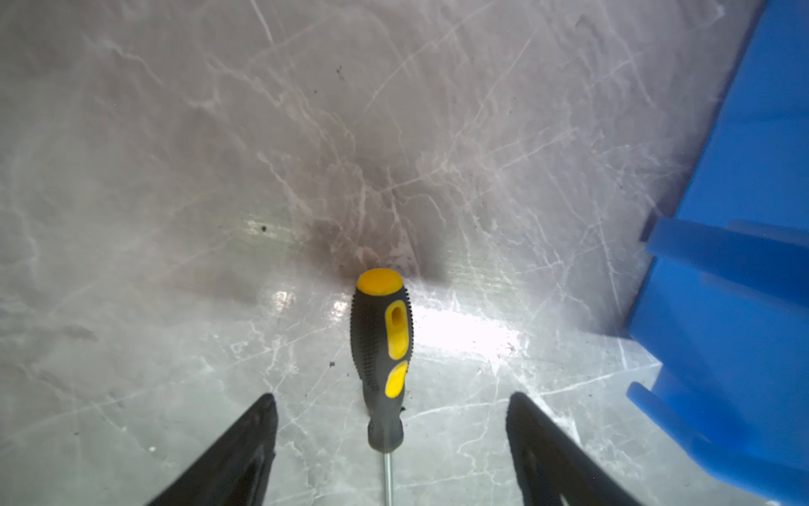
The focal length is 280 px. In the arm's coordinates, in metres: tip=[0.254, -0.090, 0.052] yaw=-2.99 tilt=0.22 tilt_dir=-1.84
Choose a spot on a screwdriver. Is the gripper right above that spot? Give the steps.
Screwdriver: pixel (380, 304)
Spot straight below the gripper: (390, 374)
Gap right in the picture ≈ -0.003 m
Gap up in the picture ≈ 0.028 m
Picture right, in the arm's axes = (cos(yaw), sin(yaw)) = (cos(-2.99), sin(-2.99)) = (-0.989, -0.151)
Picture up, in the arm's axes = (-sin(yaw), cos(yaw)) = (0.151, -0.989)
Move = gap right × picture right + gap up × picture up = -0.003 × (-0.989, -0.151) + 0.028 × (0.151, -0.989) = (0.007, -0.027) m
Target = tip + move = (0.254, -0.090) + (0.007, -0.027) = (0.261, -0.117) m
Length of the move = √(0.007² + (-0.027)²) = 0.028 m
Lined up (within 0.02 m)? 0.028 ≥ 0.02, so no
